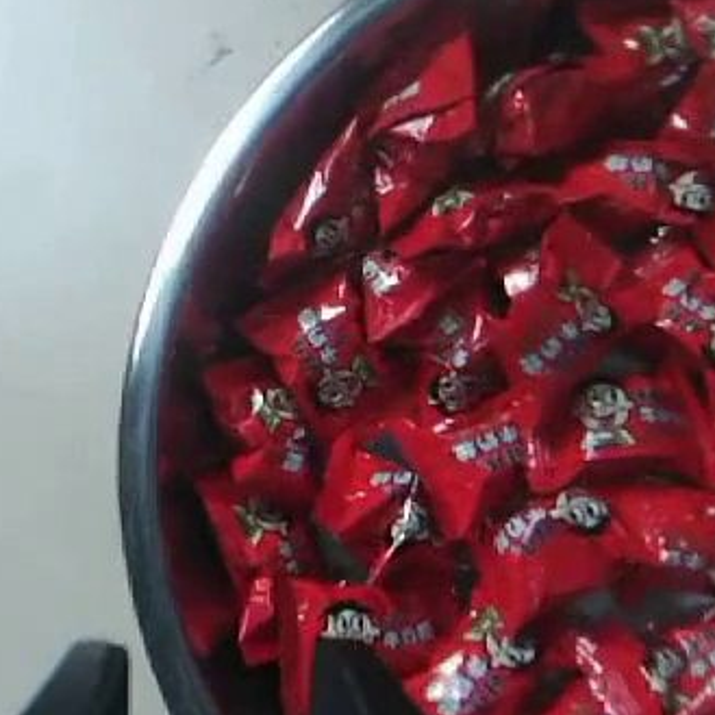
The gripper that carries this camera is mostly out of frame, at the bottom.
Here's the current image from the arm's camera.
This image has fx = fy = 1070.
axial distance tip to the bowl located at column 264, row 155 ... 13.7 centimetres.
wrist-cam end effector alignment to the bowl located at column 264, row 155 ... Right by 1.1 centimetres / up by 4.6 centimetres.
